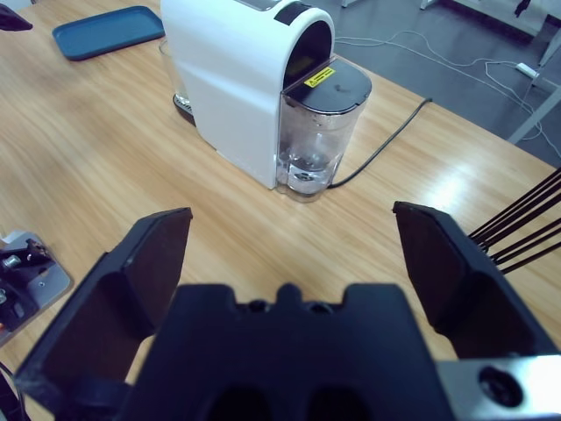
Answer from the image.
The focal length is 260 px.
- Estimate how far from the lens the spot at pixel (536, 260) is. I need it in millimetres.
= 388
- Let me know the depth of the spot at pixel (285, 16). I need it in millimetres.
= 246
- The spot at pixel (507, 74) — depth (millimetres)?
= 2194
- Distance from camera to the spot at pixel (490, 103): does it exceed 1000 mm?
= Yep.
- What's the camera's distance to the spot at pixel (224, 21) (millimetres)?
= 267
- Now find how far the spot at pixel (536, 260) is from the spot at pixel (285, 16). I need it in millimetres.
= 480
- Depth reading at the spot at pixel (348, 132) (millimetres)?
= 311
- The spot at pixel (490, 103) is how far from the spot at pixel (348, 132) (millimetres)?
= 2316
